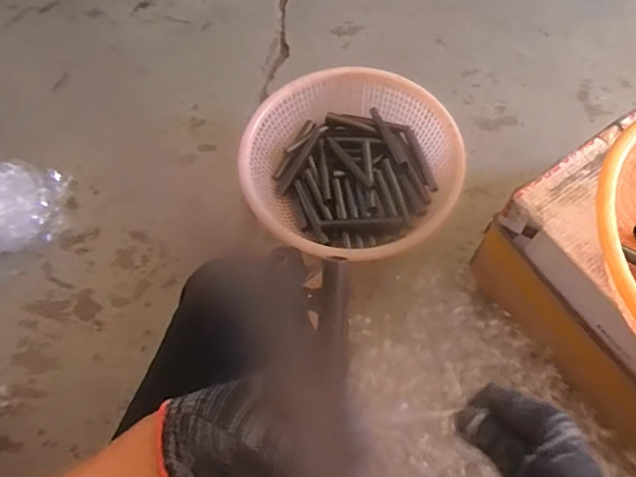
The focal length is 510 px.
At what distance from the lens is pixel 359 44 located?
118.2 centimetres

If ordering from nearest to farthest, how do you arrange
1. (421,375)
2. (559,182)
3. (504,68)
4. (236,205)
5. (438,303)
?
(559,182) → (421,375) → (438,303) → (236,205) → (504,68)

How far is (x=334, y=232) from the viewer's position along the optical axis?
94.3 centimetres

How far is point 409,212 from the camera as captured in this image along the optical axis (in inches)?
37.28

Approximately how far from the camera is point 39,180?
0.962m

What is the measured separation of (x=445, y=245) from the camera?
3.177ft

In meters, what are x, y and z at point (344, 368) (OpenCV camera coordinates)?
(0.048, 0.201, 0.848)

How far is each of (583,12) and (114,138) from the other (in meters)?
1.178

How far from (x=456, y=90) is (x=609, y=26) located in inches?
18.67

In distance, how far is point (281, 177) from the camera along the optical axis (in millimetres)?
1001

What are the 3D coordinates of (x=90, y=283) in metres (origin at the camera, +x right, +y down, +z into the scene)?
(-0.403, 0.073, 0.995)

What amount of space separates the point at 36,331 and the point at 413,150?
735mm

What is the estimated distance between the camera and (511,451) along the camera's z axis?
36.0 cm

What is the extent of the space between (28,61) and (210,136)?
485mm

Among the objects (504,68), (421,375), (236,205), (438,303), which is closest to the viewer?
(421,375)

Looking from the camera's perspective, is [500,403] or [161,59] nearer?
[500,403]

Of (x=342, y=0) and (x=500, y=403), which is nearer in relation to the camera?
(x=500, y=403)

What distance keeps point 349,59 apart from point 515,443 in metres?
0.988

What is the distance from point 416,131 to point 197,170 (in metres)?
0.449

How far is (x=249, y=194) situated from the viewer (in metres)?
0.831

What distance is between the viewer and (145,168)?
1.065 metres

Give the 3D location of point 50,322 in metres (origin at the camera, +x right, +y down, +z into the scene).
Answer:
(-0.441, 0.132, 0.945)

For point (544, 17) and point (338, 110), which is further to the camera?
point (544, 17)
